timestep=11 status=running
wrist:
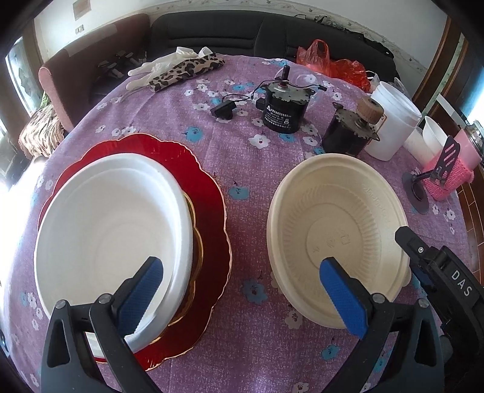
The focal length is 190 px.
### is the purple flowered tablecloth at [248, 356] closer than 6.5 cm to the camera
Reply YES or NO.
NO

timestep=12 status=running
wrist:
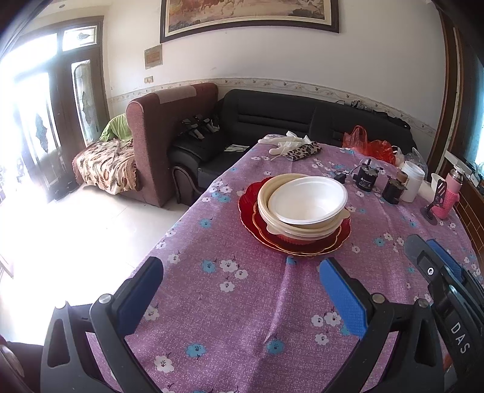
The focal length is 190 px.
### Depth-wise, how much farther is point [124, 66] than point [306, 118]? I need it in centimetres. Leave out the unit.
37.4

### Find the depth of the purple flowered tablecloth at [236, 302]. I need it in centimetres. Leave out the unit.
22.8

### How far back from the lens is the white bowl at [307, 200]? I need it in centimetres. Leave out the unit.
31.5

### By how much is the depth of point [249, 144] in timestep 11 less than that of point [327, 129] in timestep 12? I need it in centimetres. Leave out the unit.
106.7

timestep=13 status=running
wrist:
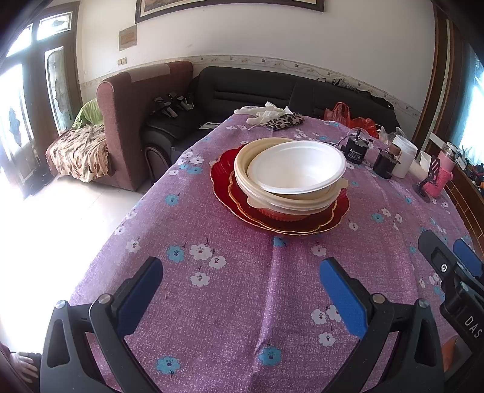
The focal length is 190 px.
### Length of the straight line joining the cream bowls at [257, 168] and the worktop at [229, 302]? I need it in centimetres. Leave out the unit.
17.4

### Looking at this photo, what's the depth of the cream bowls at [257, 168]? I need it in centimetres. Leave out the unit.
25.5

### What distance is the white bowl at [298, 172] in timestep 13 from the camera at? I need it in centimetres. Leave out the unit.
25.3

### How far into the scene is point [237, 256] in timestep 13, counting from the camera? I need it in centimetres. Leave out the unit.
21.4

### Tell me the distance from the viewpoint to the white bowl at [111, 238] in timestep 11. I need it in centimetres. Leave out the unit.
14.3

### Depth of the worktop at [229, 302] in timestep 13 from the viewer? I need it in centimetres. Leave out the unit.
17.3

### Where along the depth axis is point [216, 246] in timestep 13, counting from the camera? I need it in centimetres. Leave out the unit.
22.2

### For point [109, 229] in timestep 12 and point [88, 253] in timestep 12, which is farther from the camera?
point [109, 229] in timestep 12

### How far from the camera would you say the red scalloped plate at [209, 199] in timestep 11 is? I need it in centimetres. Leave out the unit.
13.1

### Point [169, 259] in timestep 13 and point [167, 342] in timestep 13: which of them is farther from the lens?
point [169, 259] in timestep 13

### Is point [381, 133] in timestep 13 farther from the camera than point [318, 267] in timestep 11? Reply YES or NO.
YES

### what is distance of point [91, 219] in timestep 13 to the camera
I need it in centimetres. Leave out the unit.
110.1

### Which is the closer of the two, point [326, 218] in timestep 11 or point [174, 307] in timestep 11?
point [174, 307] in timestep 11

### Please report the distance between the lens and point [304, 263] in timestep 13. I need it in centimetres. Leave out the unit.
21.2

